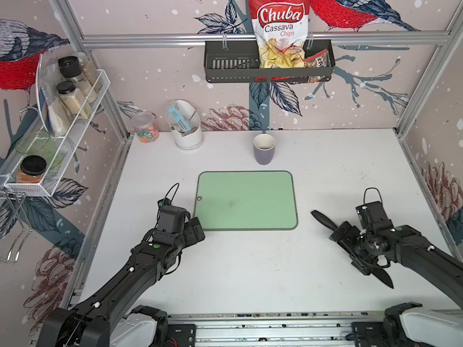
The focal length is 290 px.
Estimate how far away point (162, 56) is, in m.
1.026
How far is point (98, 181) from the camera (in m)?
1.124
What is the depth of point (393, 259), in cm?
62.2
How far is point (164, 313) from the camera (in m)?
0.677
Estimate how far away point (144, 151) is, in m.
1.170
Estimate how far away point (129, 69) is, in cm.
107.7
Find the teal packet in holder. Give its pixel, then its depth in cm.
(183, 123), 106.0 cm
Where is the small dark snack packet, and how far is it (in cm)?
(322, 59), 87.6 cm
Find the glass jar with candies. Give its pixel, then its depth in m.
(146, 125), 1.141 m
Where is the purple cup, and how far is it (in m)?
(264, 143), 1.124 m
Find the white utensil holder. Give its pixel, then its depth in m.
(183, 118), 1.062 m
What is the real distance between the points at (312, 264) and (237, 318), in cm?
26.6
